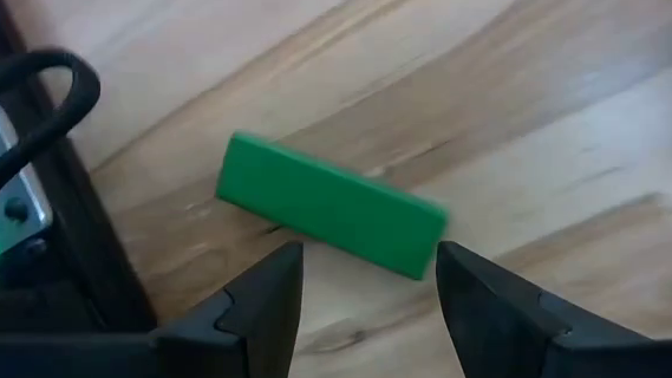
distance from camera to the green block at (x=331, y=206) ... 5 inches
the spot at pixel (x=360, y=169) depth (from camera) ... 5 inches
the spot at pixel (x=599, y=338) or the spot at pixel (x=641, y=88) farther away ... the spot at pixel (x=641, y=88)
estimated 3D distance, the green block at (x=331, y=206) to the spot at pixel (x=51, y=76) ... 5 inches
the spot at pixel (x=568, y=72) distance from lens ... 5 inches
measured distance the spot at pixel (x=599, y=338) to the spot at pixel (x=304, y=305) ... 4 inches
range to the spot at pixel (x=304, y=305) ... 6 inches
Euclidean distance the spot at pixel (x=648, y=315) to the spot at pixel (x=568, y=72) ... 3 inches
